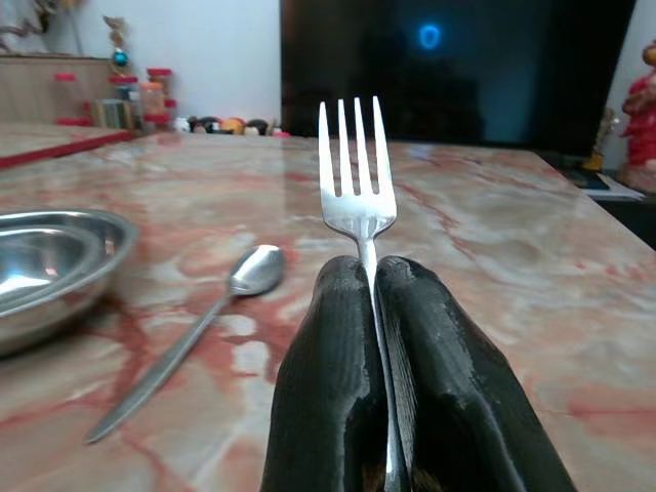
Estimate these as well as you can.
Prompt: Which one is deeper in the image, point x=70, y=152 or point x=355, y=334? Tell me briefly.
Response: In this photo, of point x=355, y=334 and point x=70, y=152, the more distant one is point x=70, y=152.

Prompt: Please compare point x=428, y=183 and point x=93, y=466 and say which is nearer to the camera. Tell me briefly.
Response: From the camera's viewpoint, the closer of point x=428, y=183 and point x=93, y=466 is point x=93, y=466.

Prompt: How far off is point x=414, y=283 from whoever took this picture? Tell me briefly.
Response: The depth of point x=414, y=283 is 0.078 m.

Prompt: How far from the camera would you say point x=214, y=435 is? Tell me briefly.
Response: The range from the camera to point x=214, y=435 is 0.193 m.

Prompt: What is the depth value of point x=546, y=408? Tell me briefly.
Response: Point x=546, y=408 appears at a camera distance of 0.214 m.

